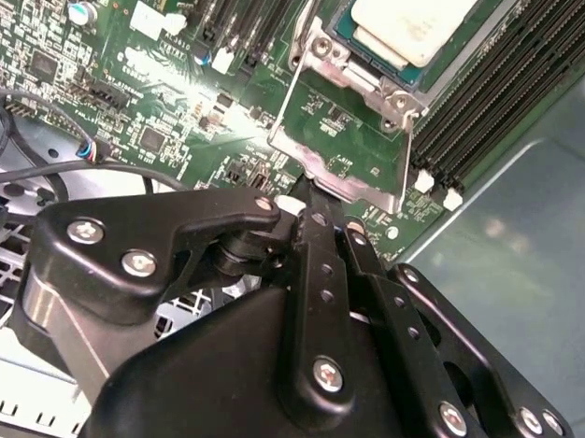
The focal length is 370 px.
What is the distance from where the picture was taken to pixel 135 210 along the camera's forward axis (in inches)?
3.20

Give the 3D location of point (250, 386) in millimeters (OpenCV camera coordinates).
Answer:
(-7, 27, 61)

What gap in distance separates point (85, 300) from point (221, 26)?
0.138 meters

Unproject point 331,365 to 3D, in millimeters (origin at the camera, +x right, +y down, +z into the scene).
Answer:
(7, 25, 64)

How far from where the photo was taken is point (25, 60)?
0.566 ft

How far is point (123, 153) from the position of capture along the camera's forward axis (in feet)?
0.654

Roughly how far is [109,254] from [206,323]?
0.85 inches

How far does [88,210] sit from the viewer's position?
74mm

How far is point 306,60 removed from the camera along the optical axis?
16.8cm

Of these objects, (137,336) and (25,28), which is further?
(25,28)

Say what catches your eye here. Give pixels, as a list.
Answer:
- cover [329,175]

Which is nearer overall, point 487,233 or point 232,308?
point 232,308

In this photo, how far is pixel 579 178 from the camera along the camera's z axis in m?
0.157

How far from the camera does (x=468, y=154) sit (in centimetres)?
19.8

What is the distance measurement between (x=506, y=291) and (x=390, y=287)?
0.138m

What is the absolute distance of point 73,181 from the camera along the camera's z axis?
225 millimetres

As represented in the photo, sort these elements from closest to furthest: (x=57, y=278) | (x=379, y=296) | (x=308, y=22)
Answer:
(x=57, y=278) → (x=379, y=296) → (x=308, y=22)

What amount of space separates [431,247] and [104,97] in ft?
0.641
